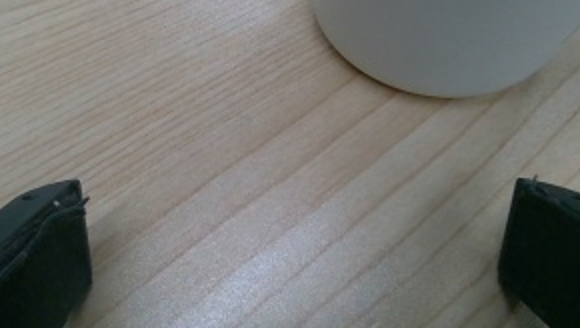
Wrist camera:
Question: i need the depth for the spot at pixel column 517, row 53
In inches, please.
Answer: I'd estimate 4.4in.

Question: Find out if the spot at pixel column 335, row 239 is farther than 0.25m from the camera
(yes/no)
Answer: no

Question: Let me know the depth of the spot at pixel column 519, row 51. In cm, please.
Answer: I'd estimate 11.0cm.

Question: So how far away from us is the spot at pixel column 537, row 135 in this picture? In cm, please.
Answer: 12.0cm or so.

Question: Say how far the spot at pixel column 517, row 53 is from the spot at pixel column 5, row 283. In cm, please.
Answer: Around 11.7cm.

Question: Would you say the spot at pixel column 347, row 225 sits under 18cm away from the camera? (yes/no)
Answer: yes

